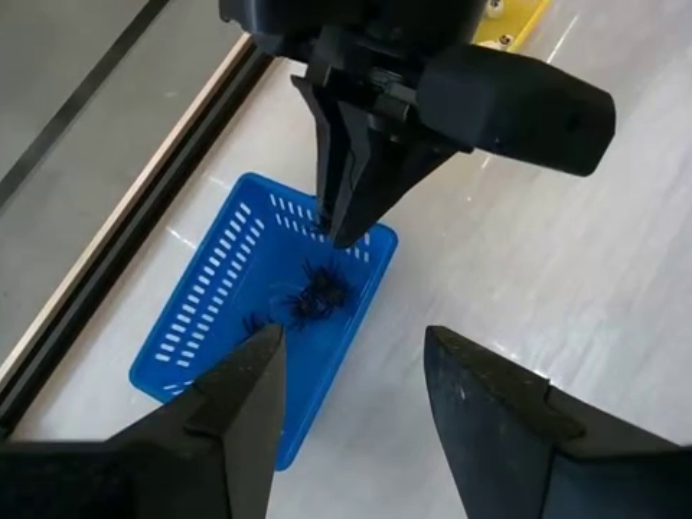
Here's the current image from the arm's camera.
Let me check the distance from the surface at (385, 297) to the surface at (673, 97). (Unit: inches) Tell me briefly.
It's about 10.0 inches.
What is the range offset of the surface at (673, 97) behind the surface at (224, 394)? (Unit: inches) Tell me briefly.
Just about 11.1 inches.
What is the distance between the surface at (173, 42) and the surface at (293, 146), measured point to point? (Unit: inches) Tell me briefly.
Approximately 57.3 inches.
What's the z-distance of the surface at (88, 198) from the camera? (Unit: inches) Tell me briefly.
Roughly 55.5 inches from the viewpoint.
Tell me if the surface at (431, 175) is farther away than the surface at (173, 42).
No.
